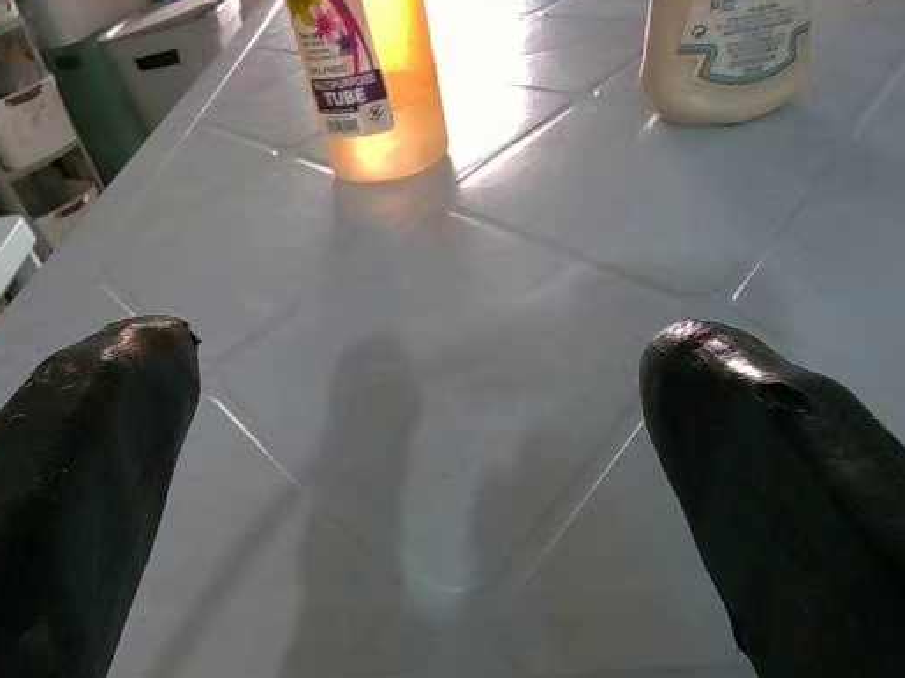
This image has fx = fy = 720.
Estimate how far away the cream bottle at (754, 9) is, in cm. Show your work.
Actual size ≈ 5.8 cm
Edges: (649, 2), (813, 13)
Size in pixels = √((813 − 649)² + (13 − 2)²) = 164 px
Distance = focal length × actual size / size in pixels = 720 × 5.8 / 164 = 25.5 cm
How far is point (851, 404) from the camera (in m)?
0.070
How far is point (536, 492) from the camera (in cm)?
16.1
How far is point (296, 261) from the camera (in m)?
0.275
